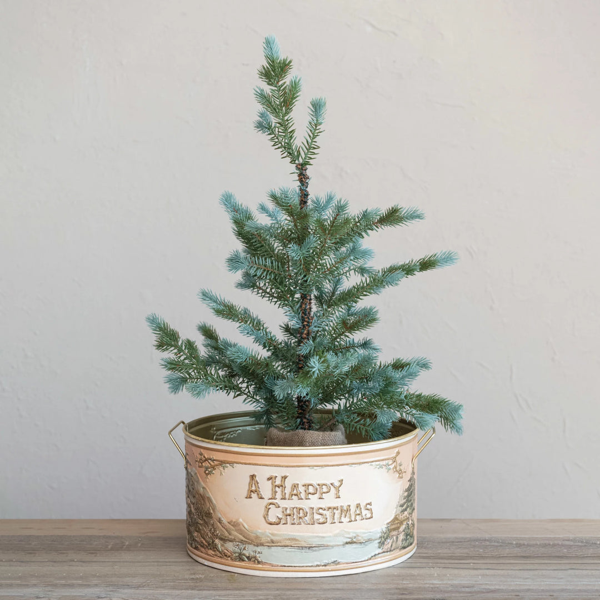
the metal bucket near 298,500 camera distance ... 1.20 metres
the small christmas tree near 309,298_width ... 0.37 metres
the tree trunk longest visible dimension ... 0.32 metres
